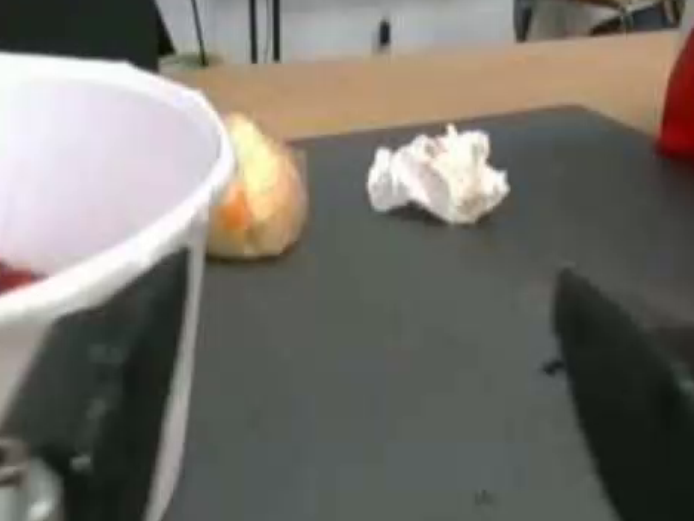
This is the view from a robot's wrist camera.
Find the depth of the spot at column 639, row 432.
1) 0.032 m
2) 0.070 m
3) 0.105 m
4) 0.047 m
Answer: 3
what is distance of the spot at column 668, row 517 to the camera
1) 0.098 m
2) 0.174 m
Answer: 1
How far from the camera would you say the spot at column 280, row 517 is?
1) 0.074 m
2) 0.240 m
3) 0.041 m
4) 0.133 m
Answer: 2
